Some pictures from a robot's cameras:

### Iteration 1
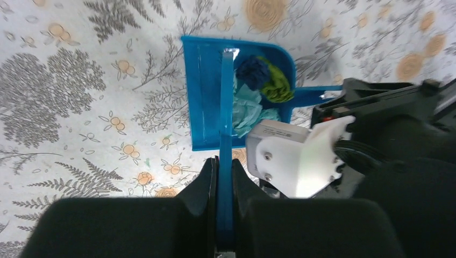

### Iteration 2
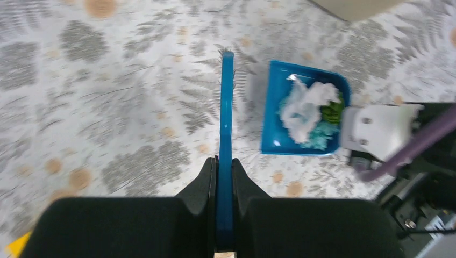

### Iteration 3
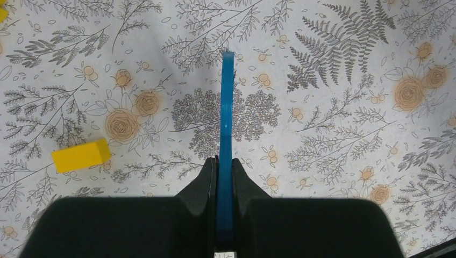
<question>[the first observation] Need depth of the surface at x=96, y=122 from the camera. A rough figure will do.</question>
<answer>24cm</answer>
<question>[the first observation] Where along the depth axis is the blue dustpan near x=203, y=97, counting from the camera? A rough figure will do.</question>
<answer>26cm</answer>
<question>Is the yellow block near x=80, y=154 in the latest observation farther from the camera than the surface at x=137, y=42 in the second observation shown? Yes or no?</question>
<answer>no</answer>
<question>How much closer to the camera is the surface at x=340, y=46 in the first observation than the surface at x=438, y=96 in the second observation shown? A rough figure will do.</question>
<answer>16cm</answer>
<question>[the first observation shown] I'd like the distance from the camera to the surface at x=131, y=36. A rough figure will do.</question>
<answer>22cm</answer>
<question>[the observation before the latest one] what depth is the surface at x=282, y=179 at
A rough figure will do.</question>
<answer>39cm</answer>
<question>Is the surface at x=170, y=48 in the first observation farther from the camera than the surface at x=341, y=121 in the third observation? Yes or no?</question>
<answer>no</answer>
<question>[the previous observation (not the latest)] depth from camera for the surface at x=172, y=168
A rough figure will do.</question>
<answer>35cm</answer>
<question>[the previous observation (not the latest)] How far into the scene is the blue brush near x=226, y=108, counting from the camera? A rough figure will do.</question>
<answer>15cm</answer>
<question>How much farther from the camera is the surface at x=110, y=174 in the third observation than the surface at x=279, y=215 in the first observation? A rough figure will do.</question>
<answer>25cm</answer>
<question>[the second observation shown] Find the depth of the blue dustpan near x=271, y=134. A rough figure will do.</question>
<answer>32cm</answer>
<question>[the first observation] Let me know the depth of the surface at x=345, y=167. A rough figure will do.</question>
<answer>18cm</answer>
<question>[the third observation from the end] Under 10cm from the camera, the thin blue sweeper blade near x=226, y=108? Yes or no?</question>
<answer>no</answer>
